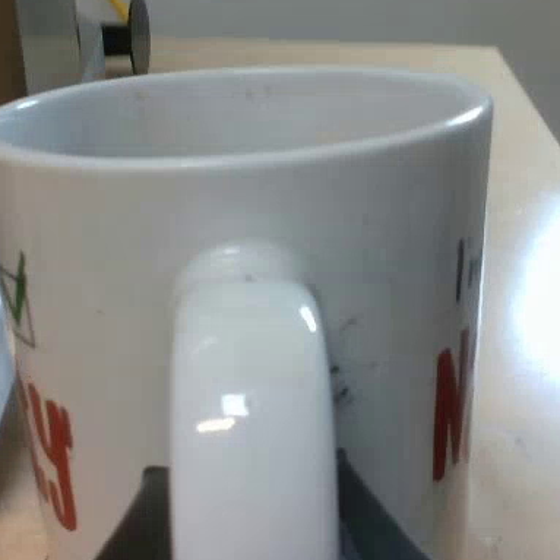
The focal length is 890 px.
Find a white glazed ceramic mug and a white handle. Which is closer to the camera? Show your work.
White glazed ceramic mug: pixel (208, 233), depth ≈ 11.6 cm
White handle: pixel (253, 452), depth ≈ 8.9 cm
Comparison: 8.9 < 11.6
Closer: white handle
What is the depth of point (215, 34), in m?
1.03
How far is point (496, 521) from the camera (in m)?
0.29
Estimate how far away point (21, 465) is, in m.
0.30
